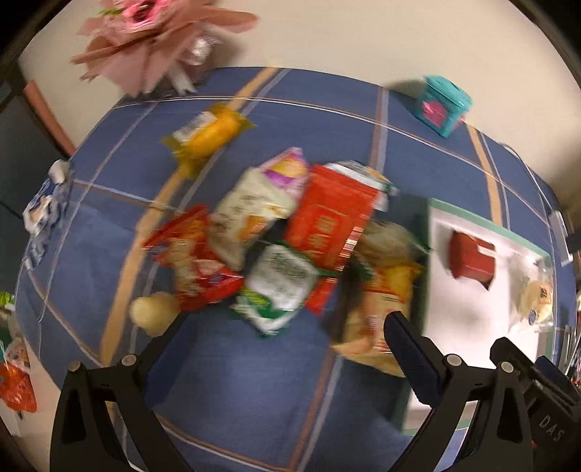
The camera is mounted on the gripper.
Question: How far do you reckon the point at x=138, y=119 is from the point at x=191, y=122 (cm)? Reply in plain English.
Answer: The direct distance between the point at x=138, y=119 and the point at x=191, y=122 works out to 23.2 cm.

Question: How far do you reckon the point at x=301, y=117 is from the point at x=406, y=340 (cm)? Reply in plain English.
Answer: The direct distance between the point at x=301, y=117 and the point at x=406, y=340 works out to 30.1 cm.

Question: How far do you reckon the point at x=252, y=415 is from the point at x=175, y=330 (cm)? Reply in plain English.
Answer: The direct distance between the point at x=252, y=415 and the point at x=175, y=330 works out to 13.2 cm.

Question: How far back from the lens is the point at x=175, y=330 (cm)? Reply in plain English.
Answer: The point at x=175, y=330 lies at roughly 8.3 cm from the camera.

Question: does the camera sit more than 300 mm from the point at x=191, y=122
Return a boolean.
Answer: false

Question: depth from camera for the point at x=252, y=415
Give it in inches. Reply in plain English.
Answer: From the lens, the point at x=252, y=415 is about 6.1 in away.

